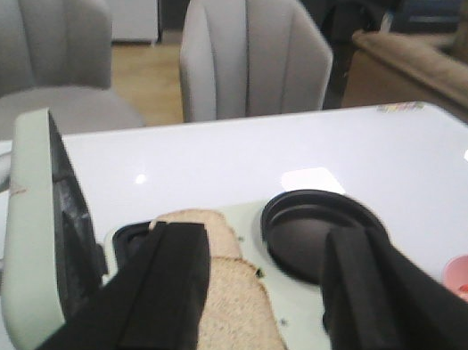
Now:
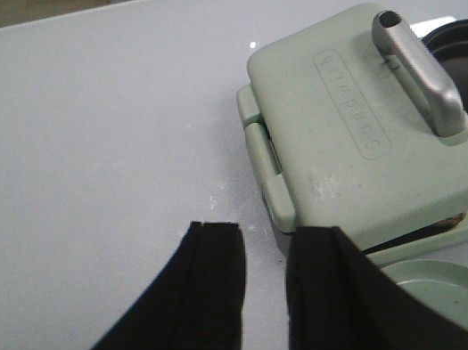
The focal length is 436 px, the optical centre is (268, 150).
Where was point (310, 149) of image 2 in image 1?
hidden
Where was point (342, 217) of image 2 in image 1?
out of view
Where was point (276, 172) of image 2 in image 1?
hidden
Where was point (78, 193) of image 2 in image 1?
out of view
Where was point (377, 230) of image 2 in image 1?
out of view
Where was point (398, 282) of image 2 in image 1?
out of view
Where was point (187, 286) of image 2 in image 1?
on the gripper
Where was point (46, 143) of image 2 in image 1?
out of view
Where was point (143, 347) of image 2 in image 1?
on the gripper
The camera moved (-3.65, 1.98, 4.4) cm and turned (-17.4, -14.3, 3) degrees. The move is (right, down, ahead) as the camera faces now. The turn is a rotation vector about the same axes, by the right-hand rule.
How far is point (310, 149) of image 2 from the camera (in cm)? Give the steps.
Match in image 1: hidden, so can't triangulate
Depth by eye ≈ 39.0 cm
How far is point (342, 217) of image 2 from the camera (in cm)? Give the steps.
Match in image 1: out of view, so can't triangulate
Depth by eye ≈ 34.5 cm
